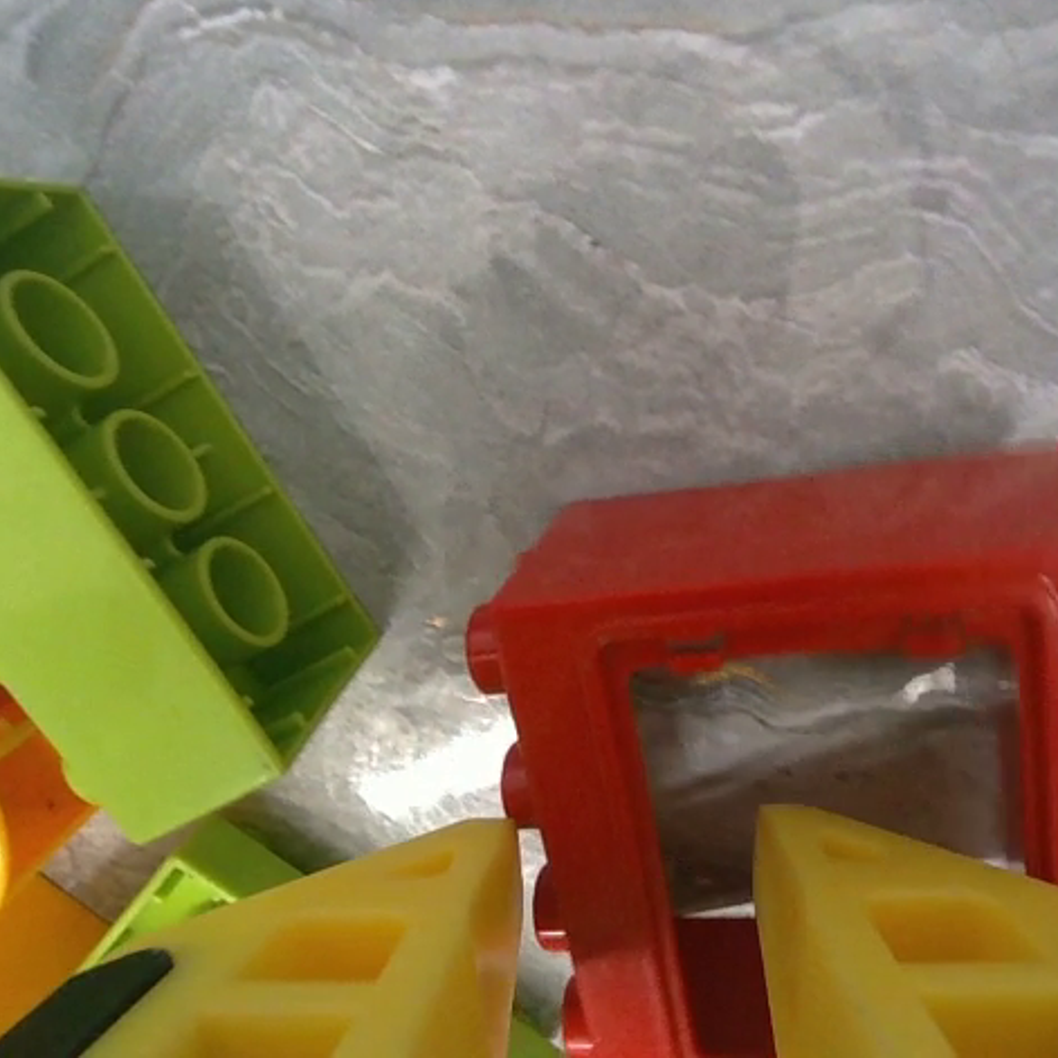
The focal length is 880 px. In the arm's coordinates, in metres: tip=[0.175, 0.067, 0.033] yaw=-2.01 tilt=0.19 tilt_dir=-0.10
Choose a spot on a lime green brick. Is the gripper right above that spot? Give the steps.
Lime green brick: at (66, 544)
Where the gripper would land: (637, 852)
Offset right in the image ~ -0.050 m
Offset up in the image ~ 0.037 m
Image right, in the arm's axes = (cos(yaw), sin(yaw)) = (cos(-2.01), sin(-2.01)) = (-0.425, -0.905)
Image up, in the arm's axes = (-sin(yaw), cos(yaw)) = (0.905, -0.425)
Move = offset right * image right + offset up * image up = -0.050 * (-0.425, -0.905) + 0.037 * (0.905, -0.425) = (0.055, 0.030) m
Target = tip + move = (0.175, 0.067) + (0.055, 0.030) = (0.230, 0.097) m
Length of the move = sqrt(0.055**2 + 0.030**2) = 0.063 m
Lined up (within 0.02 m)? 0.063 >= 0.02, so no
